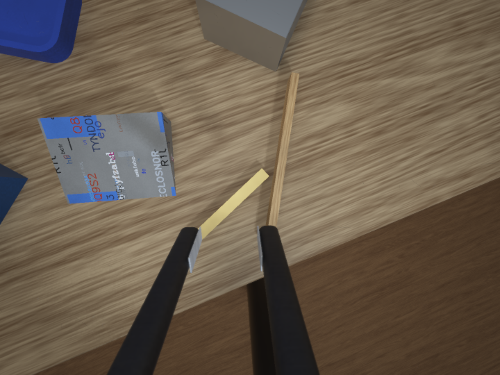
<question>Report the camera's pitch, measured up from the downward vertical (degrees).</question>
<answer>3</answer>
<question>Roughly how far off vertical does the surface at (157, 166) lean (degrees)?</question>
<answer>71</answer>
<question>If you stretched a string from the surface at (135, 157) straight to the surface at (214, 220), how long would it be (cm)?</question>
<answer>10</answer>
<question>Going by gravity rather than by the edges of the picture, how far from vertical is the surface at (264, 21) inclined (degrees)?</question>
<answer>90</answer>
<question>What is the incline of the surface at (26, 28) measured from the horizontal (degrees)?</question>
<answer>0</answer>
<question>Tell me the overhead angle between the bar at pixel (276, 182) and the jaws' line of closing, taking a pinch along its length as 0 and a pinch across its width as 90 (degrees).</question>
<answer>80</answer>
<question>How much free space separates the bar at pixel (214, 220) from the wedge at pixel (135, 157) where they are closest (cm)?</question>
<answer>4</answer>
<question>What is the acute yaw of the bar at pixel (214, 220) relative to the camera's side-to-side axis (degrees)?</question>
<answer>43</answer>
